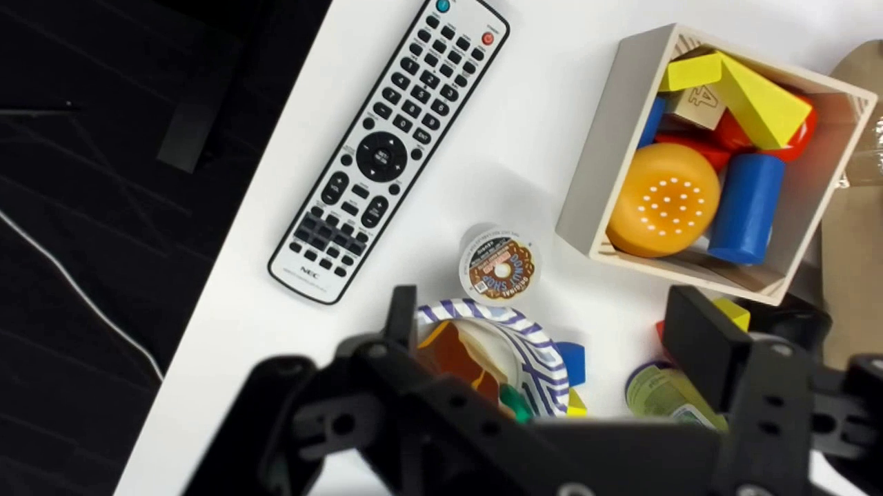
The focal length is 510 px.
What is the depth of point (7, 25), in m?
0.863
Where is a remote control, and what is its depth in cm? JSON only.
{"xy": [458, 32], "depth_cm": 29.7}
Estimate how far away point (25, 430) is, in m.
1.068
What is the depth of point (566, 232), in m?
0.341
